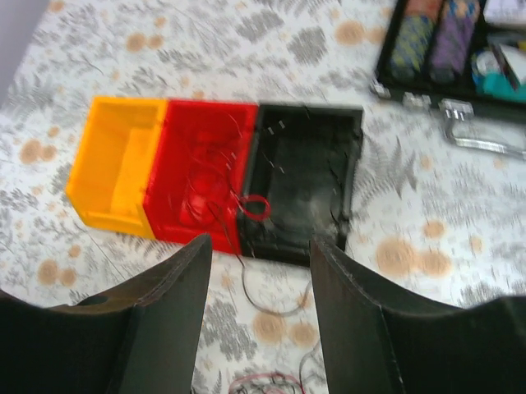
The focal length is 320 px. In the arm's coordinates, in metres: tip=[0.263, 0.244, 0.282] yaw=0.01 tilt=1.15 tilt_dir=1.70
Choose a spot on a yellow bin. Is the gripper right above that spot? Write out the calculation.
Yellow bin: at (110, 171)
Spot straight below the gripper: (320, 269)
Gap right in the image ≈ -0.300 m
Gap up in the image ≈ 0.145 m
Image right, in the arm's axes = (cos(yaw), sin(yaw)) = (cos(0.01), sin(0.01)) = (1.000, 0.010)
Image up, in the arm's axes = (-sin(yaw), cos(yaw)) = (-0.010, 1.000)
Move = gap right × image right + gap up × image up = -0.300 × (1.000, 0.010) + 0.145 × (-0.010, 1.000) = (-0.301, 0.142) m
Target = tip + move = (0.263, 0.244) + (-0.301, 0.142) = (-0.038, 0.386) m
Distance to move = √((-0.301)² + 0.142²) = 0.333 m
Lined up (within 0.02 m)? 0.333 ≥ 0.02, so no
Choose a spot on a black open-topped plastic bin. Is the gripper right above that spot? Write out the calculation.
Black open-topped plastic bin: at (306, 152)
Spot straight below the gripper: (320, 269)
Gap right in the image ≈ -0.010 m
Gap up in the image ≈ 0.151 m
Image right, in the arm's axes = (cos(yaw), sin(yaw)) = (cos(0.01), sin(0.01)) = (1.000, 0.010)
Image up, in the arm's axes = (-sin(yaw), cos(yaw)) = (-0.010, 1.000)
Move = gap right × image right + gap up × image up = -0.010 × (1.000, 0.010) + 0.151 × (-0.010, 1.000) = (-0.012, 0.151) m
Target = tip + move = (0.263, 0.244) + (-0.012, 0.151) = (0.251, 0.395) m
Distance to move = √((-0.012)² + 0.151²) = 0.151 m
Lined up (within 0.02 m)? 0.151 ≥ 0.02, so no
